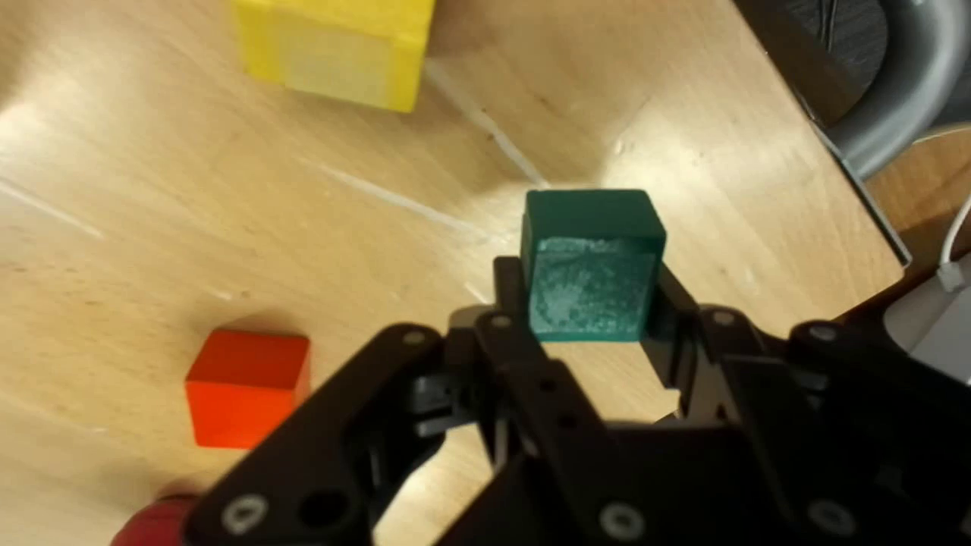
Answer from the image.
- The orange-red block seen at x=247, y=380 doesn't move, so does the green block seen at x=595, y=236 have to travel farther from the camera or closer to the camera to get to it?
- Farther
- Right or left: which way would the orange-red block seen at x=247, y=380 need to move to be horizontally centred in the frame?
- Right
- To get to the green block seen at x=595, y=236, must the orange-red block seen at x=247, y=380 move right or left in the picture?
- Right
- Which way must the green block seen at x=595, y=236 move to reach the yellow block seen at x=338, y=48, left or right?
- Left
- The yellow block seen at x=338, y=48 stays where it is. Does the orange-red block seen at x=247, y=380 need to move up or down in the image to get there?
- Up
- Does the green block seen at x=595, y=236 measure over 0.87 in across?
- Yes
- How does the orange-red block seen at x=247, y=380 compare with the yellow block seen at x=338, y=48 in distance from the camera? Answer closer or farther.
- Farther
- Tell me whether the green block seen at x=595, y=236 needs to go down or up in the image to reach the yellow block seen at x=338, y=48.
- Up
